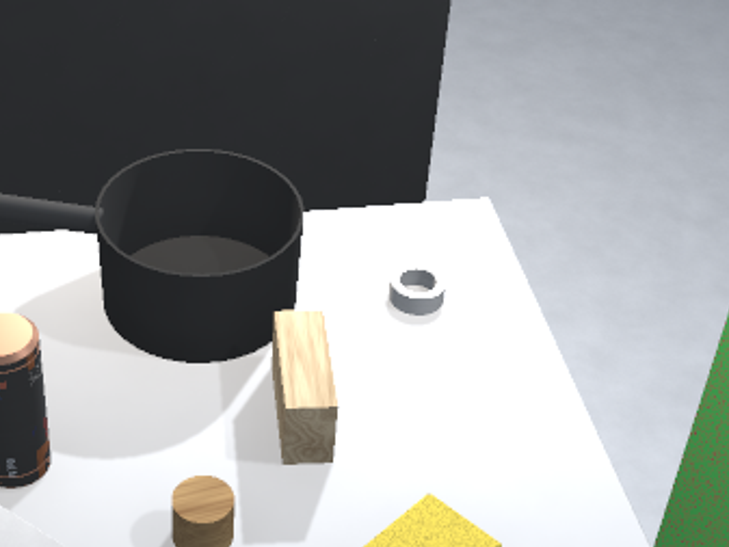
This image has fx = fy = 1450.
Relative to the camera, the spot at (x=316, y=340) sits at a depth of 112.1 centimeters.
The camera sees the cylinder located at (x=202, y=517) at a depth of 100.4 centimeters.
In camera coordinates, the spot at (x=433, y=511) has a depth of 104.2 centimeters.
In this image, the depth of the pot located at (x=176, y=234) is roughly 129.3 centimeters.
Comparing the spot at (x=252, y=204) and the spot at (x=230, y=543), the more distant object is the spot at (x=252, y=204).
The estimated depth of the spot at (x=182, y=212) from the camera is 128.1 centimeters.
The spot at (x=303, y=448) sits 109.2 centimeters from the camera.
